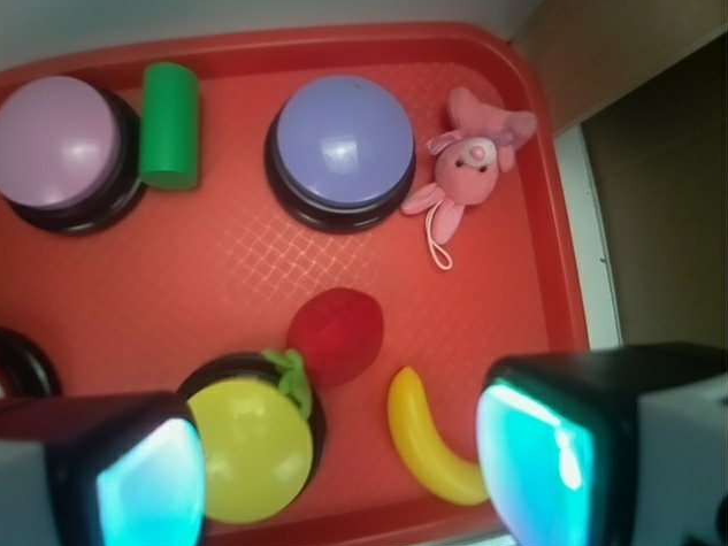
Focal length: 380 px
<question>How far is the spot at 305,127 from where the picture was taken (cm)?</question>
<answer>19.0</answer>
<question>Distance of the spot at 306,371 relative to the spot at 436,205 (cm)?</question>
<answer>12.2</answer>
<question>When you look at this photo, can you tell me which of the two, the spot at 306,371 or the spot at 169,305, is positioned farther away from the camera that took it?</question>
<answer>spot at 169,305</answer>
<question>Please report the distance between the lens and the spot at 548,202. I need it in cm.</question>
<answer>23.4</answer>
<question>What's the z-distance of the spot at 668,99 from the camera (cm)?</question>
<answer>19.8</answer>
